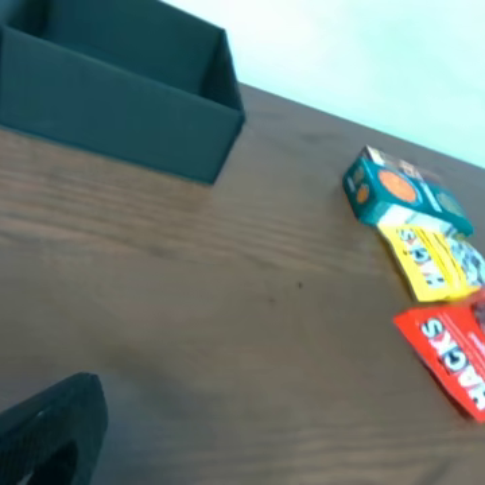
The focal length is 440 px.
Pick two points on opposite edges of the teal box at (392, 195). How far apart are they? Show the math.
True size ≈ 18.0 cm
Edge pixels: (344, 175), (472, 229)
Size in pixels = √((472 − 344)² + (229 − 175)²) = 139 px
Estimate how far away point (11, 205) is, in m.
0.29
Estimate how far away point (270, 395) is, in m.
0.29
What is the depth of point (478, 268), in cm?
52.0
